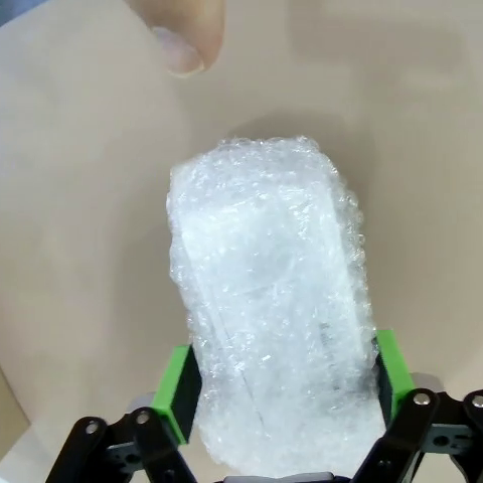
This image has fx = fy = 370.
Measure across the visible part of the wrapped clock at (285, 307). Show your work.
Actual span ≈ 5.9 cm
Edges: (188, 321), (368, 297)
Apparent span = √((368 − 188)² + (321 − 297)²) = 182 px
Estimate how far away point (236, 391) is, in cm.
12.1
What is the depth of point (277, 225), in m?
0.10
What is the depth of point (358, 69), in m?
0.16
